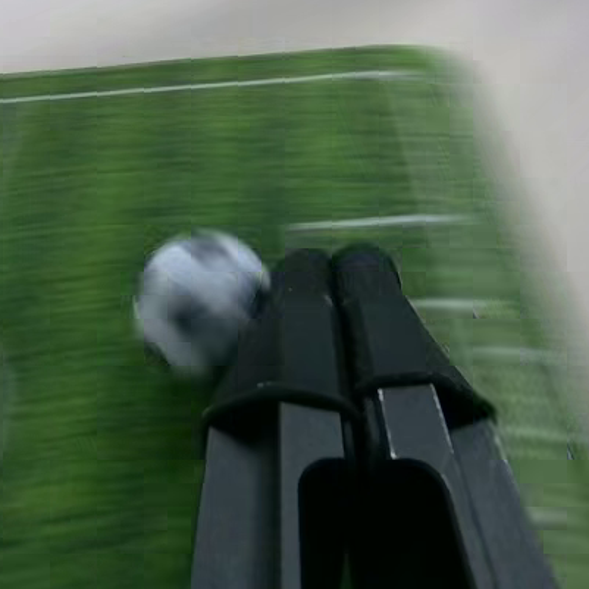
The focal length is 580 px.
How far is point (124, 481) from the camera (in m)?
0.097
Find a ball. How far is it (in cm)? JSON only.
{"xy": [200, 298], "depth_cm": 9.6}
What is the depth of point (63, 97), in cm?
16.1
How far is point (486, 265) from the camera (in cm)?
11.9
